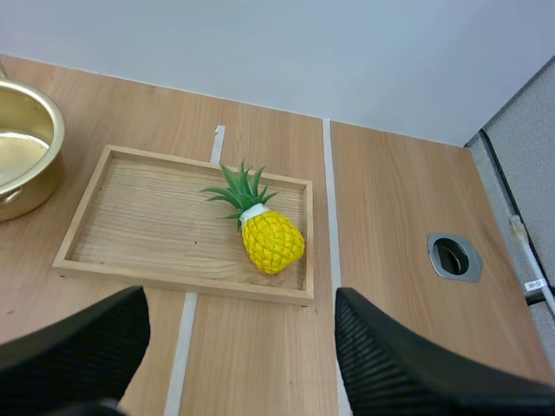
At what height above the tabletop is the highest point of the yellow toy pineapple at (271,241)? It reaches 0.066 m.
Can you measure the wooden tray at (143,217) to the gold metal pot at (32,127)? roughly 0.176 m
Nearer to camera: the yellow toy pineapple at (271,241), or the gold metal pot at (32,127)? the yellow toy pineapple
